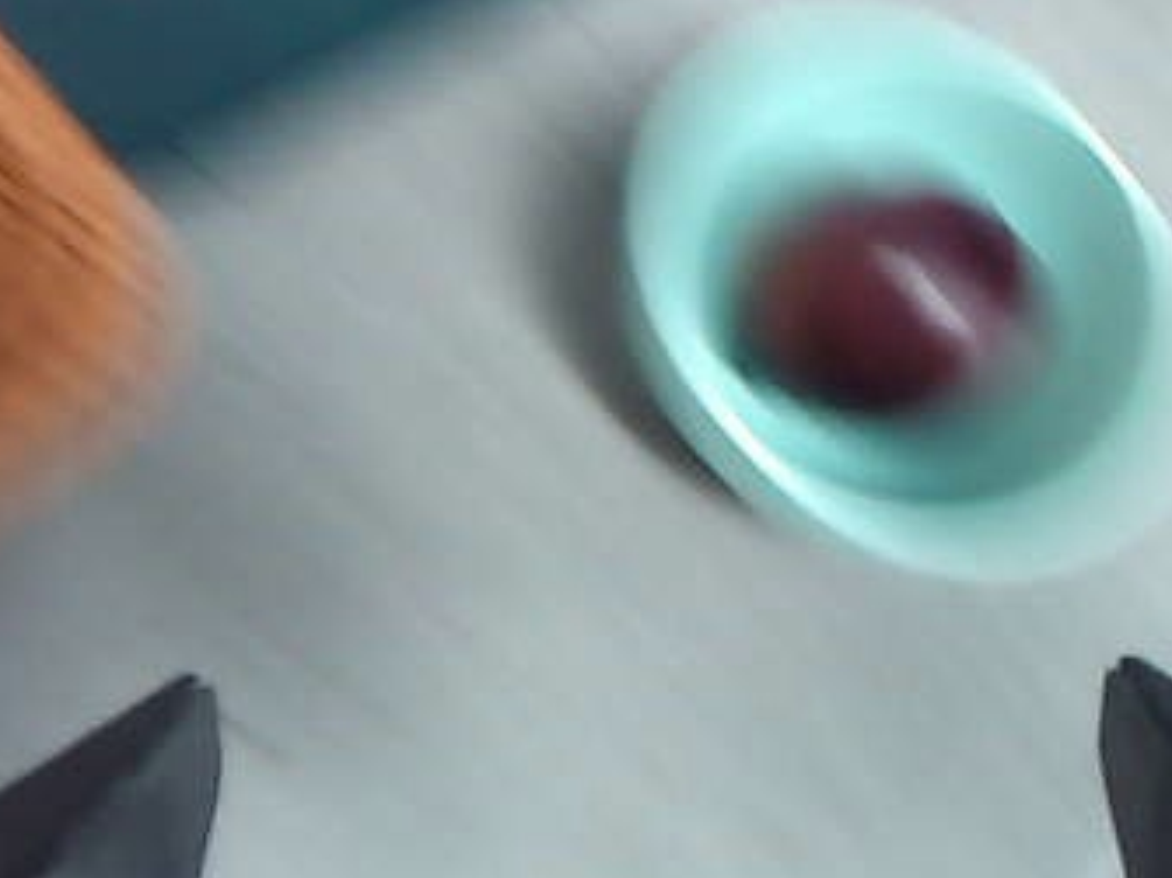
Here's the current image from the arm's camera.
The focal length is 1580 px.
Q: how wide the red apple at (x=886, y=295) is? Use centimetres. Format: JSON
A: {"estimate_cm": 6}
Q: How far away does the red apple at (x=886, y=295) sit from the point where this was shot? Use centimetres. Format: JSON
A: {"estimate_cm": 33}
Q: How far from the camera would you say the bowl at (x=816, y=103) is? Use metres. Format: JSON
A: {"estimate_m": 0.36}
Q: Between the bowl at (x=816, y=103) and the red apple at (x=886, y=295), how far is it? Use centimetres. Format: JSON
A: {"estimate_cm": 6}
